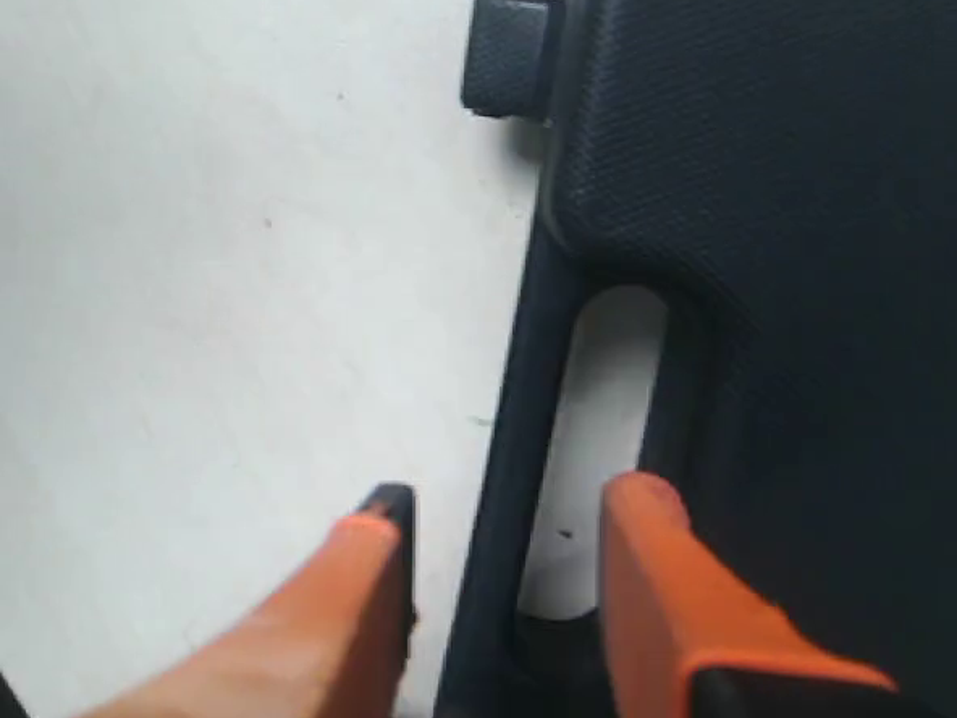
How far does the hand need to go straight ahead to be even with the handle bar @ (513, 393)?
The forward offset of the handle bar @ (513, 393) from the gripper's fingertips along the tool axis is 48mm.

